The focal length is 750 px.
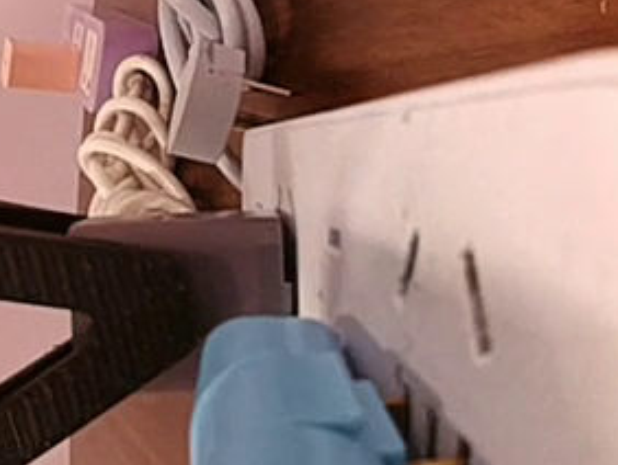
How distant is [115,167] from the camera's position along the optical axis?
1.013 feet

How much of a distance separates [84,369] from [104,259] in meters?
0.016

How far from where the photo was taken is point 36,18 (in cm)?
57.3

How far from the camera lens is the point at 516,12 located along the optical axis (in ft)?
0.464

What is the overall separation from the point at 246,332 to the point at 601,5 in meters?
0.086

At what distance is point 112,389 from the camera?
4.05 inches

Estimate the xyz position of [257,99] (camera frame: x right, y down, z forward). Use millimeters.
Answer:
(-17, -45, 252)

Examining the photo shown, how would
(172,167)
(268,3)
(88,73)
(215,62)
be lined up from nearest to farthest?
1. (215,62)
2. (268,3)
3. (172,167)
4. (88,73)

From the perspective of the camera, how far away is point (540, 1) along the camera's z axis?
0.445ft

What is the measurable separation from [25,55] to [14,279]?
33.3 centimetres

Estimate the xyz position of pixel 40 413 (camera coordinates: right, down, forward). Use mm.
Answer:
(-38, 26, 100)

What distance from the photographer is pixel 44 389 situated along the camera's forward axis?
10.0 cm

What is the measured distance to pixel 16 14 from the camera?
56.6 cm

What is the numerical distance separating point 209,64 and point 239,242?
11.1 centimetres

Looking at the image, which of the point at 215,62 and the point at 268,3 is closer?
the point at 215,62

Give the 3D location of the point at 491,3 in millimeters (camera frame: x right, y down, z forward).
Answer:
(39, -48, 148)

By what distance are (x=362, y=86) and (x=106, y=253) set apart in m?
0.109

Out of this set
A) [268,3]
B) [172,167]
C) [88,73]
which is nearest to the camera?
[268,3]

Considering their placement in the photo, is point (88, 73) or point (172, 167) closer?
point (172, 167)

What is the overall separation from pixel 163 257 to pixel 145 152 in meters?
0.203

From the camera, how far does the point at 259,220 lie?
11.4cm

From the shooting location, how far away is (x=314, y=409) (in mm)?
70
